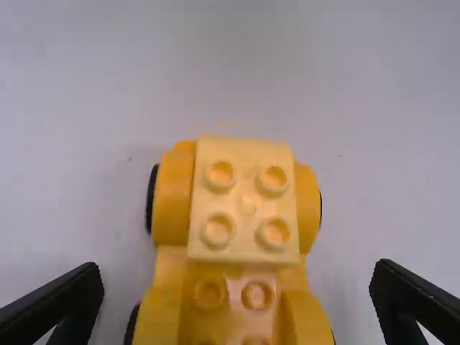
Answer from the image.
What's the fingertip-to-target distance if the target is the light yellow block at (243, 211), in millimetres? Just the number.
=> 27
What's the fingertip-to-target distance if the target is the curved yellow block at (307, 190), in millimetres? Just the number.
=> 37
